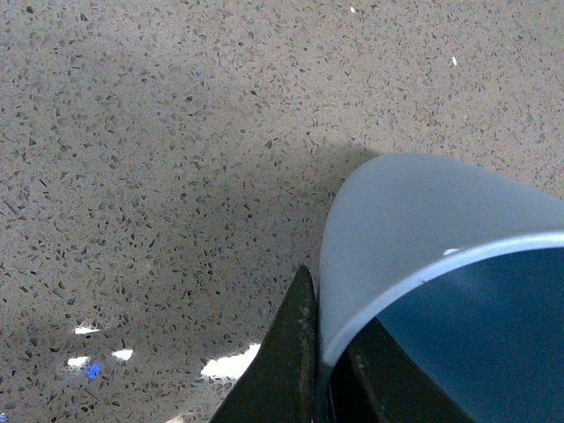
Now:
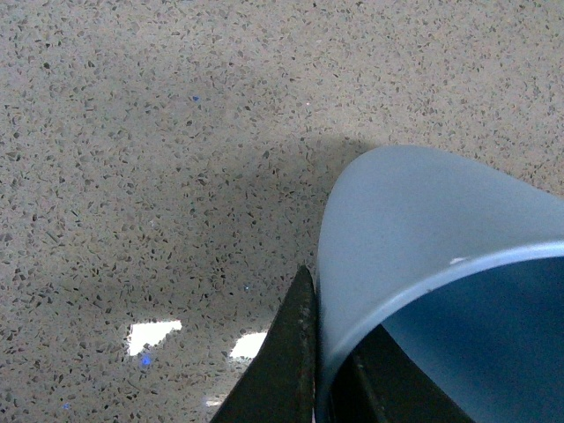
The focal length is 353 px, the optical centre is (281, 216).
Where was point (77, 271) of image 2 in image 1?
[38, 252]
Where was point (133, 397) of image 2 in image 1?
[89, 408]
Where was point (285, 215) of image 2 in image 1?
[284, 212]
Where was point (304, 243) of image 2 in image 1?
[301, 244]
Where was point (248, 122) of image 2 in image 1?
[252, 107]
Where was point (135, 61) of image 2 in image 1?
[134, 23]
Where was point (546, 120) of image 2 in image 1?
[537, 147]
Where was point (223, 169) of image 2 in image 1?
[221, 154]
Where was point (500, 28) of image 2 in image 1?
[500, 54]
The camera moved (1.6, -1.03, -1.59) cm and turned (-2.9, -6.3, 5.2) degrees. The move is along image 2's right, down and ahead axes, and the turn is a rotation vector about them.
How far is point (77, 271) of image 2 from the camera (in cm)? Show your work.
Same point in image 1: (38, 252)
Lens distortion: small
Corrected for the turn = (38, 252) rotated by (2.9, 6.3, -5.2) degrees = (95, 251)
Parallax in y = 251 - 271 = -20 px
Pixels from centre = 251 - 216 = 35 px
Depth = (focal length · move down - pixels from centre · move ahead) / parallax = (353 · (-1.03) - 35 · (-1.59)) / (-20) = (-363.59 - (-55.65)) / (-20) = -307.94 / (-20) = 15.4 cm
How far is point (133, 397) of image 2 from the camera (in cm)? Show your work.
Same point in image 1: (89, 408)
Lens distortion: small
Corrected for the turn = (89, 408) rotated by (2.9, 6.3, -5.2) degrees = (156, 391)
Parallax in x = 156 - 133 = 23 px
Pixels from centre = 156 - 281 = -125 px
Depth = (focal length · move right - pixels from centre · move ahead) / parallax = (353 · 1.6 - (-125) · (-1.59)) / 23 = (564.8 - 198.75) / 23 = 366.05 / 23 = 15.9 cm
